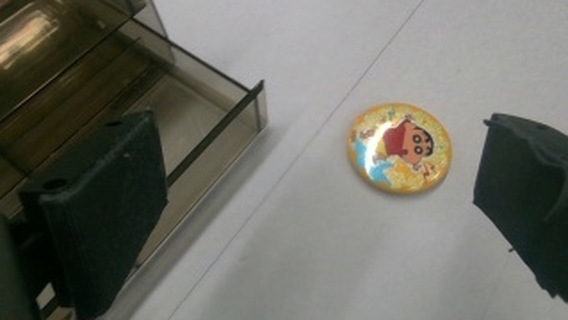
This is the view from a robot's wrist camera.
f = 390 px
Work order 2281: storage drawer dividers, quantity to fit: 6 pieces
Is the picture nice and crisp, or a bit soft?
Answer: It is a bit soft and grainy, without much fine detail.
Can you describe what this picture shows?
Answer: A round yellow badge with a cartoon character on it lies on a pale surface between two dark gripper fingers, with a see-through smoky brown container at the upper left.
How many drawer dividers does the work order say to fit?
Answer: The work order says to fit 6 pieces.
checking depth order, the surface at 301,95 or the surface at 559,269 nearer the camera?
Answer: surface at 559,269
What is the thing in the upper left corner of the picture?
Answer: A transparent, brownish plastic container
